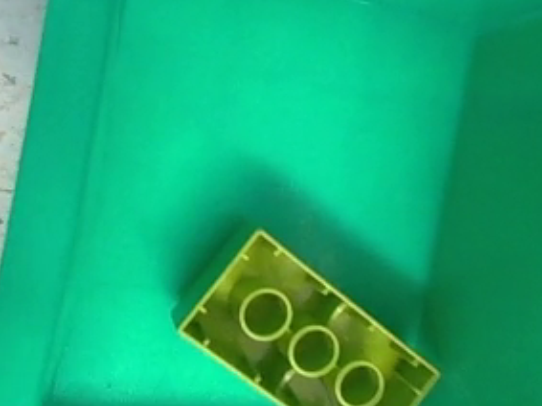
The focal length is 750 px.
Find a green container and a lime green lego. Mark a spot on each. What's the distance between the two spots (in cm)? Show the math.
Green container: at (328, 39), depth ≈ 20.8 cm
Lime green lego: at (269, 320), depth ≈ 18.8 cm
Offset in the image plane ≈ 7.6 cm
Depth offset = 20.8 − 18.8 = 2.0 cm
Straight-line distance = √(offset in the image plane² + depth offset²) = √(7.6² + 2.0²) = 7.9 cm
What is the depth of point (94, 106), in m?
0.12
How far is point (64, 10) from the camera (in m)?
0.12
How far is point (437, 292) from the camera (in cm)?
21.4
